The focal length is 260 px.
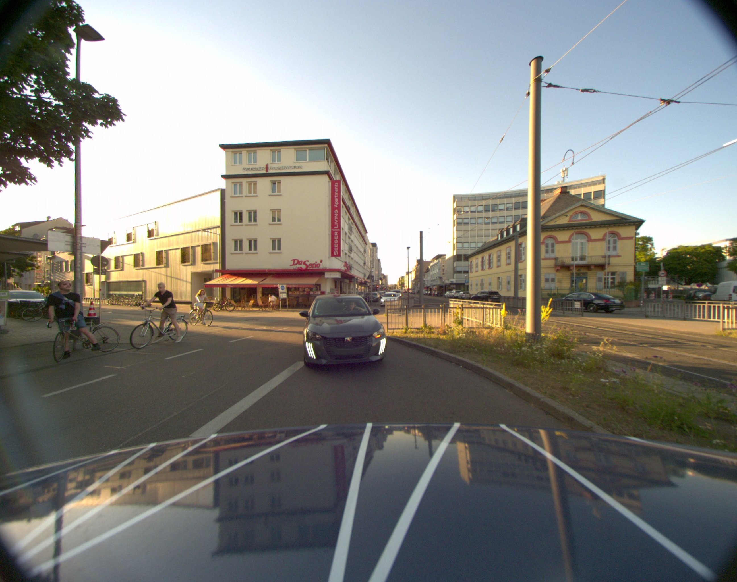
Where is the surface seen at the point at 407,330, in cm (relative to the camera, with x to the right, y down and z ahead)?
(130, 127, 888)

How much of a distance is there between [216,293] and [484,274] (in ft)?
139

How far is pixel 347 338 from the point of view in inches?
194

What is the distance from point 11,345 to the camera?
26.3 ft

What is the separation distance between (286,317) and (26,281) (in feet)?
283

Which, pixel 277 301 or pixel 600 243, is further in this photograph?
pixel 600 243

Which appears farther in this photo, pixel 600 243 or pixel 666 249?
pixel 666 249

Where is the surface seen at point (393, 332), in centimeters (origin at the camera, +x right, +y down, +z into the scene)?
(83, 131, 895)

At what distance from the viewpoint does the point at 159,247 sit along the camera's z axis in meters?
31.5

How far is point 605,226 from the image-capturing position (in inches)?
1119

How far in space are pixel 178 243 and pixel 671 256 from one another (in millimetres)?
116811

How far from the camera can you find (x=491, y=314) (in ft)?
28.4

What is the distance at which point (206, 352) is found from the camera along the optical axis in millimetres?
7189

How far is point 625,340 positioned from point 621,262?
92.1 ft

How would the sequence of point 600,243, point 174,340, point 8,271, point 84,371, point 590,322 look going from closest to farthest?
point 84,371 → point 174,340 → point 590,322 → point 8,271 → point 600,243

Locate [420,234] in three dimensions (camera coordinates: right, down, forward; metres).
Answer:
(4.25, -4.99, 21.62)

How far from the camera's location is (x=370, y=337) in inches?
198

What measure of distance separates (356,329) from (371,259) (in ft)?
244

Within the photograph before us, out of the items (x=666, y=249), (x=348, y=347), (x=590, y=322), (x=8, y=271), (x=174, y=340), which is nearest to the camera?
(x=348, y=347)

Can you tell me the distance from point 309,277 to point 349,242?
1671cm

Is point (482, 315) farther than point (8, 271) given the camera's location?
No

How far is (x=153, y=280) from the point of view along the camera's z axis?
3241 cm

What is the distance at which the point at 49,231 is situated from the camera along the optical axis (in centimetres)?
6228
